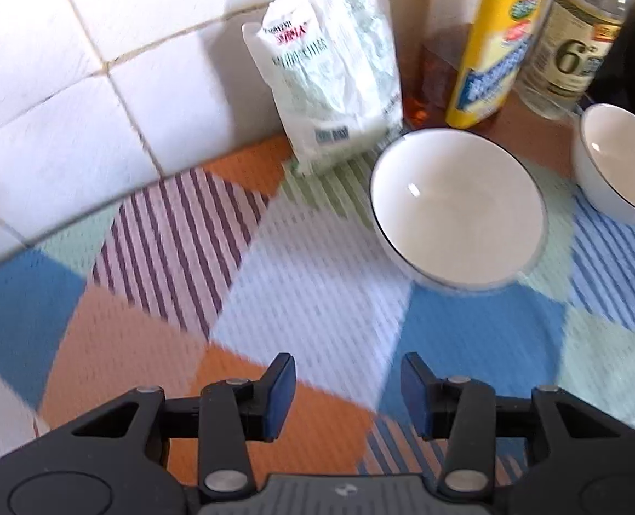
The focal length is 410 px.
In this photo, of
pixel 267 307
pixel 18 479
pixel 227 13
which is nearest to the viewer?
pixel 18 479

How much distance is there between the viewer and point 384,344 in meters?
0.269

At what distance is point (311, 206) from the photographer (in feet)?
1.031

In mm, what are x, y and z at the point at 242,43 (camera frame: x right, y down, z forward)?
(-54, -150, 258)

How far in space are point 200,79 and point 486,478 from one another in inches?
11.48

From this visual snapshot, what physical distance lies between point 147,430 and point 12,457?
30mm

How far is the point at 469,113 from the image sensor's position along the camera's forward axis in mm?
287

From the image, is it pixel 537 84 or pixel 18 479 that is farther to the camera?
pixel 537 84

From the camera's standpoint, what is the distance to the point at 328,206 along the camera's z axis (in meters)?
0.313

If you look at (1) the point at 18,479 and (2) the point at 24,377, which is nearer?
(1) the point at 18,479

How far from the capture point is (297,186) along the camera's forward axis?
32.2 cm

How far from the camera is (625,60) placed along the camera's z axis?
0.351 meters

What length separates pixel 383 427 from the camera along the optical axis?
0.812 ft

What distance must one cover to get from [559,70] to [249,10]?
0.265 metres

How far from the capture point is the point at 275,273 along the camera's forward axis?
0.292 m

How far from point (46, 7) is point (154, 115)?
126mm

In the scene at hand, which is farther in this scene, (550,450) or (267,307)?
(267,307)

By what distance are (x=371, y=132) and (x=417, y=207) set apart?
7.1 centimetres

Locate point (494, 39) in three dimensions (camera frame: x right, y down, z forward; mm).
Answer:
(109, -140, 216)

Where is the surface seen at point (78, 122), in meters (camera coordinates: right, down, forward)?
(-0.173, -0.097, 0.248)

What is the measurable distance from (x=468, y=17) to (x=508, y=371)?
0.823 feet

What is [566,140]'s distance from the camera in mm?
337

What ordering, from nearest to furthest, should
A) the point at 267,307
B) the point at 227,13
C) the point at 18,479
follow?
the point at 18,479
the point at 227,13
the point at 267,307
